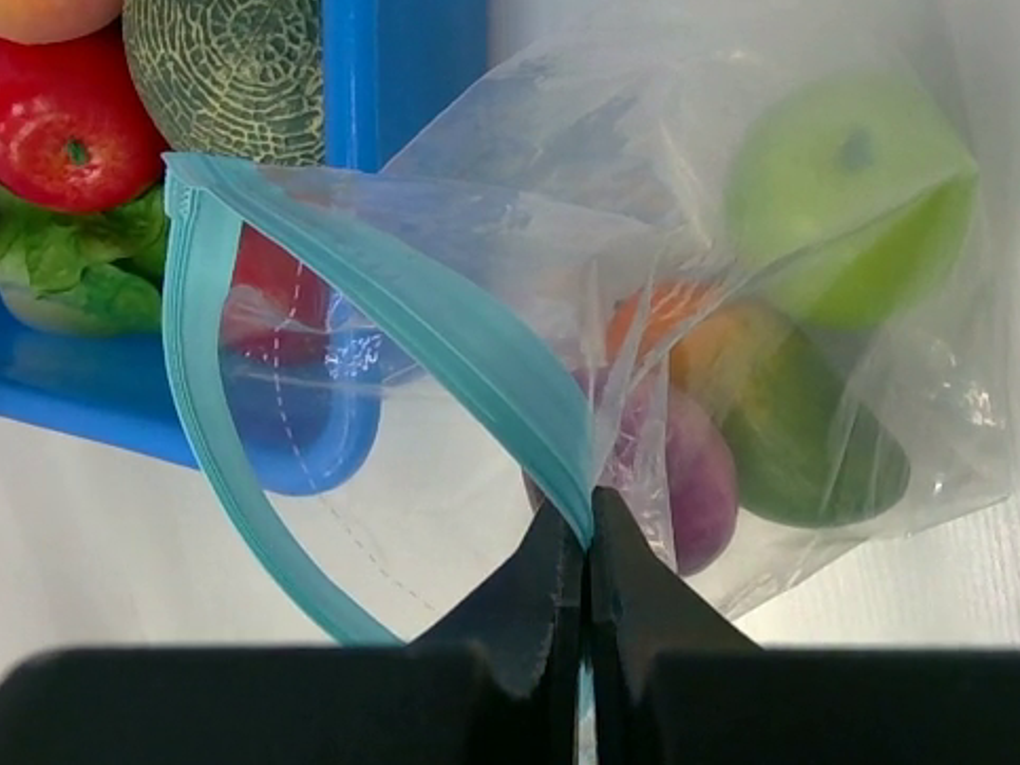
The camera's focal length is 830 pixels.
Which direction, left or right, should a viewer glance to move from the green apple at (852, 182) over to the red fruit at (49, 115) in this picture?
Left.
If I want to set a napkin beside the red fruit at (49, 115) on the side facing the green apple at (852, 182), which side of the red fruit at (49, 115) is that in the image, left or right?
Right.
